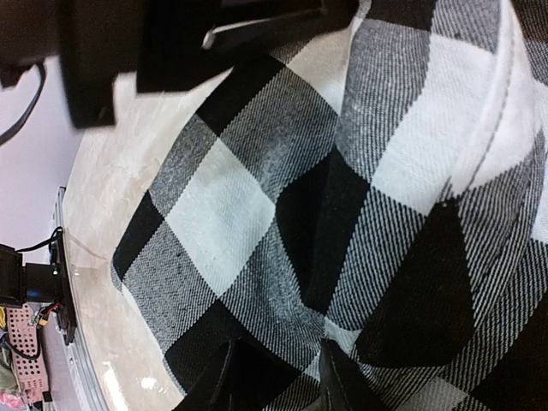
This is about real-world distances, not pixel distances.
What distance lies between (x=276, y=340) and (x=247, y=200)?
0.045 m

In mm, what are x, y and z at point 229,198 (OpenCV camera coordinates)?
(-15, -2, 97)

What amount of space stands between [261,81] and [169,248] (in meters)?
0.071

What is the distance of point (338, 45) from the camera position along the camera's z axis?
0.092 metres

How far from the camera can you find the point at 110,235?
0.252 meters

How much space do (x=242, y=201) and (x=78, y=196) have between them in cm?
39.2

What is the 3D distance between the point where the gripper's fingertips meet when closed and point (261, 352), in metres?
0.012

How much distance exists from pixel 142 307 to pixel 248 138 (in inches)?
3.23

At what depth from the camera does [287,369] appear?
8.1cm

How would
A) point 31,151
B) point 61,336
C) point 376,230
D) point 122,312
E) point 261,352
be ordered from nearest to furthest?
point 376,230, point 261,352, point 122,312, point 61,336, point 31,151

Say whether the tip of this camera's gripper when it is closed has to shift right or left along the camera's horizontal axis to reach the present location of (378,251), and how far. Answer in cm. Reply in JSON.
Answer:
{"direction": "right", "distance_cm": 2.1}

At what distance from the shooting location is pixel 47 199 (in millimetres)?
489

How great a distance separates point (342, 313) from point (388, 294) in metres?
0.014

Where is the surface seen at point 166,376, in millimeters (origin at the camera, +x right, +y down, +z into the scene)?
(-73, 115, 164)

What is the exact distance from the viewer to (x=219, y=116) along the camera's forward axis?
10.4 cm

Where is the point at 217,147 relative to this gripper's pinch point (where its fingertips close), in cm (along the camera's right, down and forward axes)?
(-2.2, -7.3, 0.9)

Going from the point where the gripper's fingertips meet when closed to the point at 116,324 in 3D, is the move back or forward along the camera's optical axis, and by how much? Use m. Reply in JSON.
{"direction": "forward", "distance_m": 0.130}

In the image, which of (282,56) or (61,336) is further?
(61,336)

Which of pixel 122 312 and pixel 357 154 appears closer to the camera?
pixel 357 154

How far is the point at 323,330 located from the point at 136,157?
22.6cm

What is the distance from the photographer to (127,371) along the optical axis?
0.203m

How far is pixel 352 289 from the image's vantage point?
0.064 m

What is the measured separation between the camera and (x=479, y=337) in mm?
45

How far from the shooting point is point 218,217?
0.098 meters

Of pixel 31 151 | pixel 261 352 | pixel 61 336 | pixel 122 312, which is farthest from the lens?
pixel 31 151

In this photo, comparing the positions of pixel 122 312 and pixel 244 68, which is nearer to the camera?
pixel 244 68

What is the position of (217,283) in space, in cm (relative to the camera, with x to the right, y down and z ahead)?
(-2.0, 2.7, 9.5)
